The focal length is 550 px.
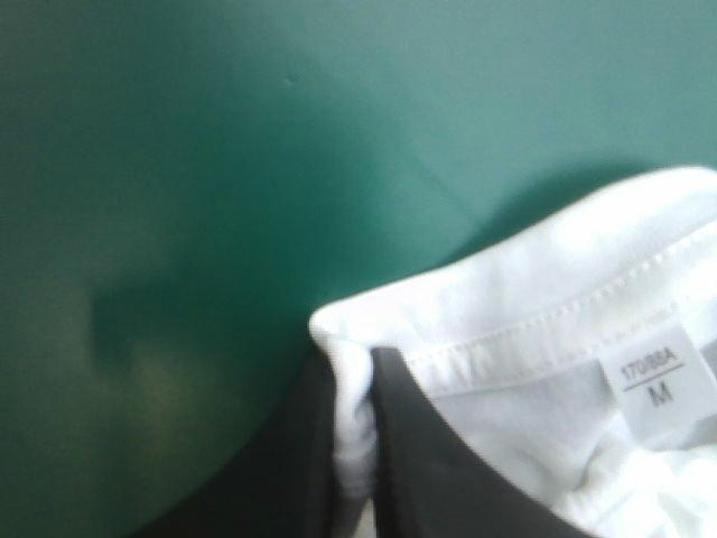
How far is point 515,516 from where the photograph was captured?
0.203ft

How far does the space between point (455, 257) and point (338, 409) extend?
0.039 meters

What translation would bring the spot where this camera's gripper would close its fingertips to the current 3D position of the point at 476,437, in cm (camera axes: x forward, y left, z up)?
(0.1, -2.5, -1.1)

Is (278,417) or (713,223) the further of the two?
(713,223)

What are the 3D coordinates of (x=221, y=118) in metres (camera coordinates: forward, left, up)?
(0.103, 0.025, 0.023)

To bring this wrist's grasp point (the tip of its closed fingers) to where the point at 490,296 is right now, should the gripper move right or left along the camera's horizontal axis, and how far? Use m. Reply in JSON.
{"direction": "right", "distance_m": 0.027}

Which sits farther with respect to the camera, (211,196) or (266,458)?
(211,196)

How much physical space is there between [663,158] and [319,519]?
0.094m

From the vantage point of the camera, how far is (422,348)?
0.118 meters

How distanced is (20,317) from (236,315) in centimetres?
4.0

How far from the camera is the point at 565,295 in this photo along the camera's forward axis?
118 mm

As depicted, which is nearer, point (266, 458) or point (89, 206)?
point (266, 458)

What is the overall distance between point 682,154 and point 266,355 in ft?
0.302

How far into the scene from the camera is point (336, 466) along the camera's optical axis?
0.317ft

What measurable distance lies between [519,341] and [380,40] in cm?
6.8

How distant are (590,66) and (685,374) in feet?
0.215

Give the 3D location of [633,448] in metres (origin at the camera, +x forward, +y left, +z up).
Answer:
(0.121, -0.060, -0.045)

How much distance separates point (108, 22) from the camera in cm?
9.9

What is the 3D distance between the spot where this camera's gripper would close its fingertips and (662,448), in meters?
0.068

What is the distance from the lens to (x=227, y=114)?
4.06 inches

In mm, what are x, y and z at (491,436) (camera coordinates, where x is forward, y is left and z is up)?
(122, -30, -43)

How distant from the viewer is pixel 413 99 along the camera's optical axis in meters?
0.103

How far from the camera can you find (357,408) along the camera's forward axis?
0.344 feet

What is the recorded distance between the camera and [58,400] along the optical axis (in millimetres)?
110
